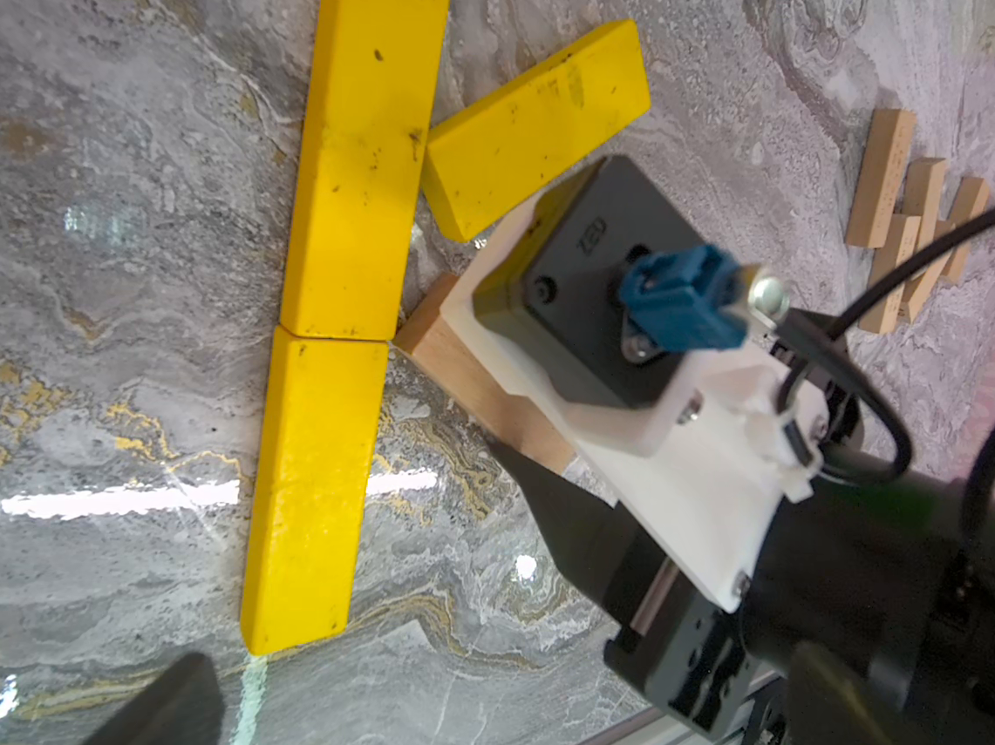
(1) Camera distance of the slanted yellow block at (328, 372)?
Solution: around 16.2 centimeters
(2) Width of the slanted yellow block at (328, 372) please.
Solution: around 3.2 centimeters
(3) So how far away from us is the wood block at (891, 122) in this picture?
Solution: around 33.9 centimeters
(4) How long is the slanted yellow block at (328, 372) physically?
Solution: around 9.0 centimeters
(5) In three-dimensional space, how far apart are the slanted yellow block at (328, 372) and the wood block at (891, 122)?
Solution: around 34.9 centimeters
